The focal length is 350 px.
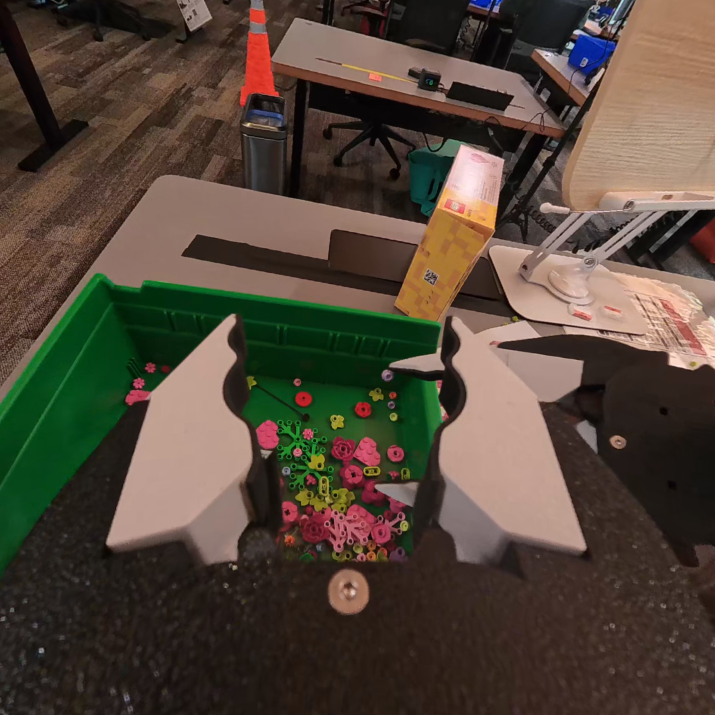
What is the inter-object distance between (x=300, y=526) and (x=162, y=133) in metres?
2.628

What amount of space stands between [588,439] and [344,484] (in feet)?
0.630

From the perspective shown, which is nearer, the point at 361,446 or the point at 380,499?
the point at 380,499

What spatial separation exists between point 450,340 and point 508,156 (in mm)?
2346

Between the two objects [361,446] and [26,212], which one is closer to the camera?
[361,446]

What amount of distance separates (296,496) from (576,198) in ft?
1.332

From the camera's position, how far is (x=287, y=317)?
29.1 cm

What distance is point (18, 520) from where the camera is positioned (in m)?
0.201

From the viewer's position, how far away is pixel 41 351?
21.3 cm

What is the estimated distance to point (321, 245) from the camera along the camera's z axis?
49.7 centimetres

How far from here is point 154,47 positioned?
2857 mm

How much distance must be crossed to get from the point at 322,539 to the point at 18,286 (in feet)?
5.374

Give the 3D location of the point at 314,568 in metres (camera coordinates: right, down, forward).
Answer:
(-0.007, 0.032, 0.053)

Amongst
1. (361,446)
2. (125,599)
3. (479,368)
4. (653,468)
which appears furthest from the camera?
(361,446)

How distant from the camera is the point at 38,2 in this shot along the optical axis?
2822 millimetres

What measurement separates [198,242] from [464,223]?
33.2 centimetres

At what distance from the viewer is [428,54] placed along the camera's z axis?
5.738 feet

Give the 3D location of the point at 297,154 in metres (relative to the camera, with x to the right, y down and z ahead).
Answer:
(-0.327, -1.093, 1.839)

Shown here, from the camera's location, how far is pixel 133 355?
309 millimetres

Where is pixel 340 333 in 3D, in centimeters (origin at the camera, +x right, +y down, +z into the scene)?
(-1.6, -2.1, 30.6)

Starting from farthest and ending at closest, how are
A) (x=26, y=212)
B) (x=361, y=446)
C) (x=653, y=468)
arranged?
(x=26, y=212) > (x=361, y=446) > (x=653, y=468)

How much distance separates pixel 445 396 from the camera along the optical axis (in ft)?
0.352

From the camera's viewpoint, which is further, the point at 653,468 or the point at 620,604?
the point at 653,468
